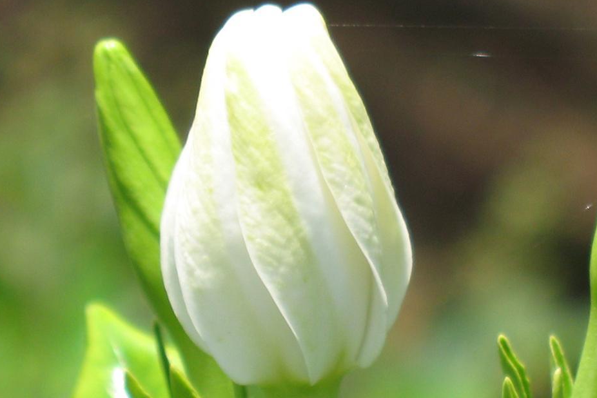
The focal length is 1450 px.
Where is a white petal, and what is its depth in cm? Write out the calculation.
Position in the image: (225, 250)
Opposite edges: (228, 22), (247, 382)
Size in pixels = sqrt((247 - 228)**2 + (382 - 22)**2) = 361 px
True size ~ 3.1 cm
Depth = focal length * true size / size in pixels = 1450 * 3.1 / 361 = 12.5 cm
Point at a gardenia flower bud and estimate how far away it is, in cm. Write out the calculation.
Position in the image: (282, 211)
Opposite edges: (268, 7), (296, 382)
Size in pixels = sqrt((296 - 268)**2 + (382 - 7)**2) = 376 px
True size ~ 3.2 cm
Depth = focal length * true size / size in pixels = 1450 * 3.2 / 376 = 12.3 cm
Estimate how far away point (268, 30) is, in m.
0.123
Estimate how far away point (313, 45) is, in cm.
12.4
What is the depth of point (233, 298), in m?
0.125
